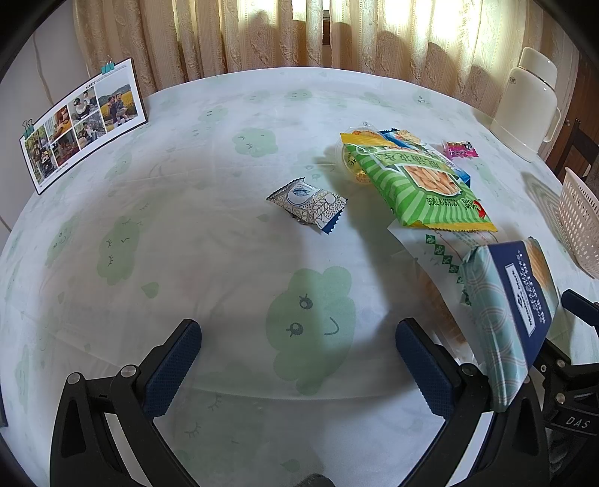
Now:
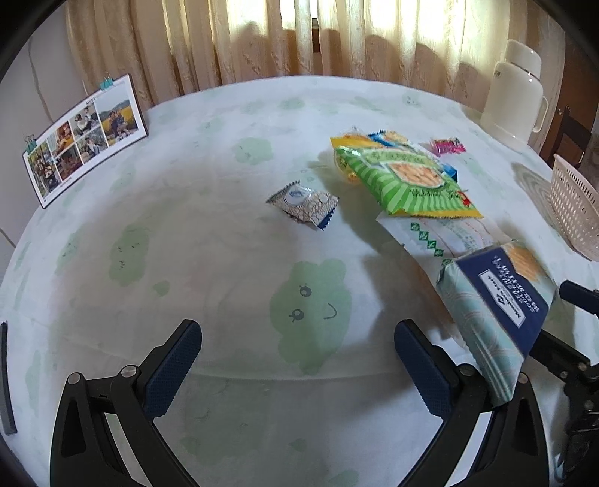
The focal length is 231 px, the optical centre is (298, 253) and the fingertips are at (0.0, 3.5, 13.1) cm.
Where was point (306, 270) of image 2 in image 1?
[307, 279]
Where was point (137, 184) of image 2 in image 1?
[133, 173]
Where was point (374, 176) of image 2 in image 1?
[389, 180]
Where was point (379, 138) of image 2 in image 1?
[391, 136]
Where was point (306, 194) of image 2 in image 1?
[311, 193]
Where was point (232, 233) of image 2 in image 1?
[229, 232]
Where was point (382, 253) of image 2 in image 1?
[391, 263]
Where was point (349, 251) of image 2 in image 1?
[355, 259]
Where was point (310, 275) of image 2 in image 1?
[311, 285]
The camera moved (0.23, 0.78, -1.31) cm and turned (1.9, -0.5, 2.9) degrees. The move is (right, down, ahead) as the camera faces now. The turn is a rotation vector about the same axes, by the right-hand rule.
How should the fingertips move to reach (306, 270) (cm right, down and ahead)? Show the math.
In image 1: (307, 279)
Lens distortion: small
With the camera's turn undone = (307, 279) rotated by (-1.9, 0.5, -2.9) degrees = (311, 286)
Parallax in y = 286 - 270 = 16 px
Pixels from centre = 286 - 253 = 33 px
Depth = (focal length × move down - pixels from centre × move ahead) / parallax = (231 × 0.78 - 33 × (-1.31)) / 16 = (180.18 - (-43.23)) / 16 = 223.41 / 16 = 14.0 cm
Right of the camera = (x - centre x) × depth / focal length = (306 - 298) × 14.0 / 231 = 0.5 cm
Down from the camera = (y - centre y) × depth / focal length = (270 - 253) × 14.0 / 231 = 1.0 cm
Offset = (right, down, depth) - fingertips = (0.5, 1.0, 14.0) - (0.0, 3.5, 13.1) = (0.5, -2.5, 0.9) cm
Between the fingers? no
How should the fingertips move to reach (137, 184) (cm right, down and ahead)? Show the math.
In image 1: (133, 173)
Lens distortion: too large to triangulate
Depth by eye ≈ 21.7 cm
Right of the camera ≈ -19.1 cm
Down from the camera ≈ -8.2 cm
Offset = (right, down, depth) - fingertips = (-19.1, -8.2, 21.7) - (0.0, 3.5, 13.1) = (-19.1, -11.7, 8.6) cm
Between the fingers? no
